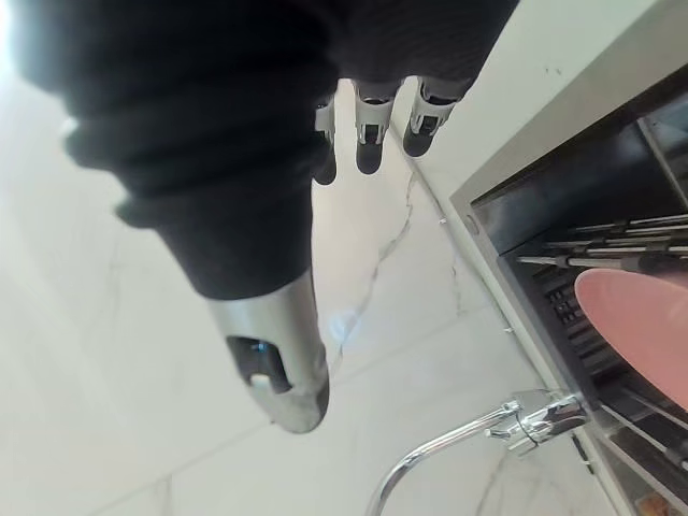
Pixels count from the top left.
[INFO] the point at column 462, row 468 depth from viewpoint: 51.7 centimetres
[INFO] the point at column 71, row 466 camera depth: 58.4 centimetres
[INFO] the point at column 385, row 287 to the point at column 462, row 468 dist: 31.2 centimetres
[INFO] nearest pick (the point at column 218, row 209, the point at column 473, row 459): the point at column 218, row 209
